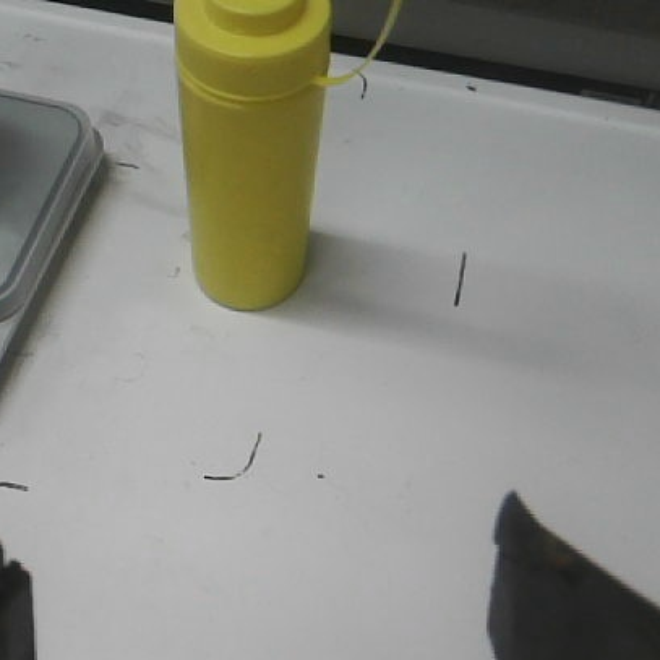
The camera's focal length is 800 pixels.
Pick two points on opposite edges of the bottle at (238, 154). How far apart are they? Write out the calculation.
Real span ≈ 5.7 cm
Edges: (185, 154), (317, 154)
Span in pixels = 317 - 185 = 132 px
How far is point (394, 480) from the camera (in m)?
0.388
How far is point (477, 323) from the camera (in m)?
0.434
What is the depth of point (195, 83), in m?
0.311
